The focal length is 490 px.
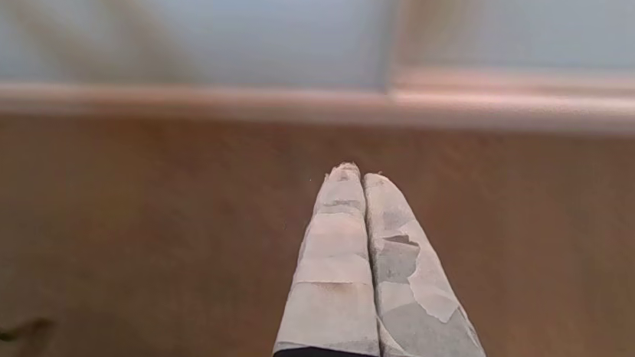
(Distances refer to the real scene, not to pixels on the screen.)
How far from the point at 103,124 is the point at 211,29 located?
36.0cm

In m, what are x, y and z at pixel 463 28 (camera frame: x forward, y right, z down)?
(0.564, 0.164, -0.167)

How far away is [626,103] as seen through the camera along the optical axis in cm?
71.4

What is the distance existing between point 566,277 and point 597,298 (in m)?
0.06

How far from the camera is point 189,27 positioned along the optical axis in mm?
612

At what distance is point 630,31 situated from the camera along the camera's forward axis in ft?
1.80

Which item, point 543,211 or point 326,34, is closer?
point 326,34

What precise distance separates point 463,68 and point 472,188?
0.779 feet

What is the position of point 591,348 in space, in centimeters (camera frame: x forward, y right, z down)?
(74.7, 42.7, 26.4)

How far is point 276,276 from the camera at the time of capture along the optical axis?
782mm

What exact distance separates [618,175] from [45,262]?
37.74 inches

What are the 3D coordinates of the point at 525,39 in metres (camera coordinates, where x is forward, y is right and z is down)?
(0.576, 0.238, -0.159)

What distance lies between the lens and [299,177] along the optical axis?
827 mm

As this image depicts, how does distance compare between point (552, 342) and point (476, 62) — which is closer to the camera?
point (476, 62)

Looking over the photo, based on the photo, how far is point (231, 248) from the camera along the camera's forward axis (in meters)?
0.80

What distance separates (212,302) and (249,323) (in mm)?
68

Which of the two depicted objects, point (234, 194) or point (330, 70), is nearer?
point (330, 70)

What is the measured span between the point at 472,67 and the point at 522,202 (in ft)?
0.92

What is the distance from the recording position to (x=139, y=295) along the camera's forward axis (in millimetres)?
780

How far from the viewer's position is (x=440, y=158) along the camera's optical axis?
0.83 meters

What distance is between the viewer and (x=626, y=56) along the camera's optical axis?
0.59m
